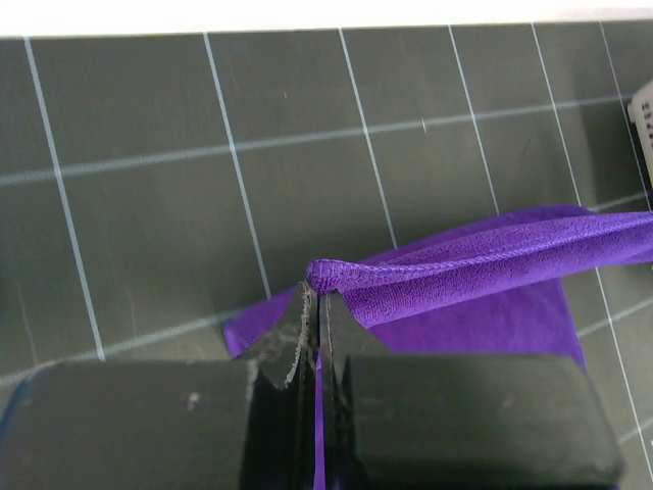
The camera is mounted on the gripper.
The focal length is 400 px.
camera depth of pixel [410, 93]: 13 inches.
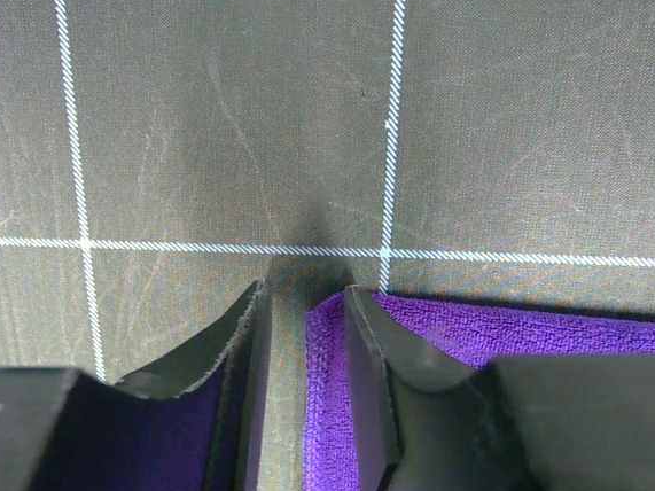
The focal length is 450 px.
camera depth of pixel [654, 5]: 5 inches.
